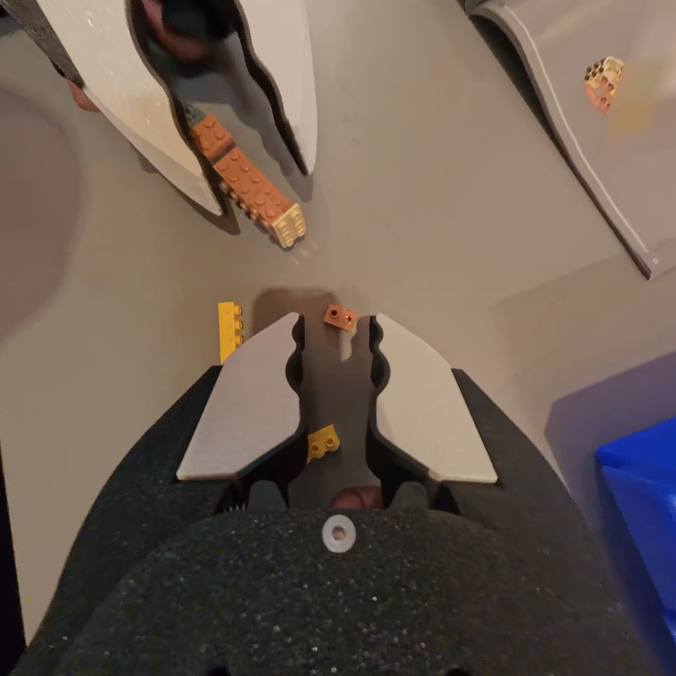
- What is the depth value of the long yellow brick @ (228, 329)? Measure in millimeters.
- 148 millimeters
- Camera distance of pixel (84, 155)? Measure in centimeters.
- 16.8 centimeters
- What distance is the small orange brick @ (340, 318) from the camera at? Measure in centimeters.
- 15.0 centimeters
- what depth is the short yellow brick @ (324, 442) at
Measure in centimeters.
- 14.4 centimeters
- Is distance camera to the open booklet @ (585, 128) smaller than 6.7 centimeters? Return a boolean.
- false
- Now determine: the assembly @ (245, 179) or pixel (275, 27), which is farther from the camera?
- the assembly @ (245, 179)
